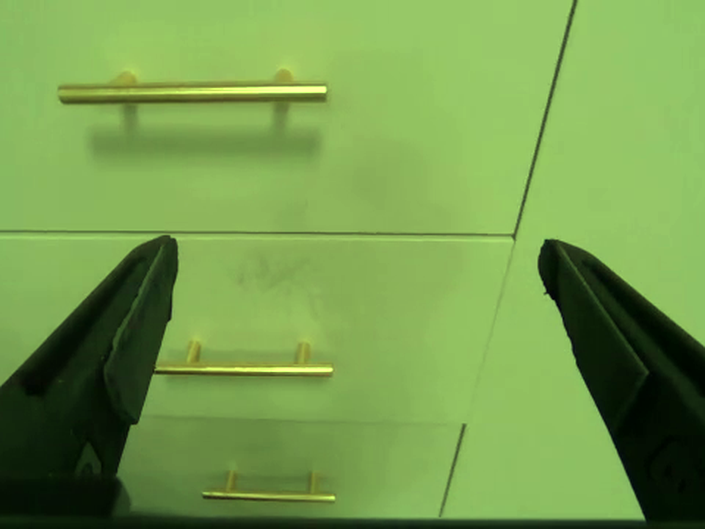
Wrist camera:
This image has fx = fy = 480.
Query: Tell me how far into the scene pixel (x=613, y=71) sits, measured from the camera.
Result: 283 millimeters
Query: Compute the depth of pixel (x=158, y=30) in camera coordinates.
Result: 257 millimeters
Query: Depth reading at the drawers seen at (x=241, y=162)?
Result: 315 millimeters
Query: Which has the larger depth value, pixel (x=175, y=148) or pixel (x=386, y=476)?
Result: pixel (x=386, y=476)
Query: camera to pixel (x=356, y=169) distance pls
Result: 321 millimeters
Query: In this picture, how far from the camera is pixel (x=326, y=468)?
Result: 592 millimeters
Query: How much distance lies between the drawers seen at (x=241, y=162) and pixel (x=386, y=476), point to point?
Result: 458 millimeters
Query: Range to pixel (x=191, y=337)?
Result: 428 millimeters
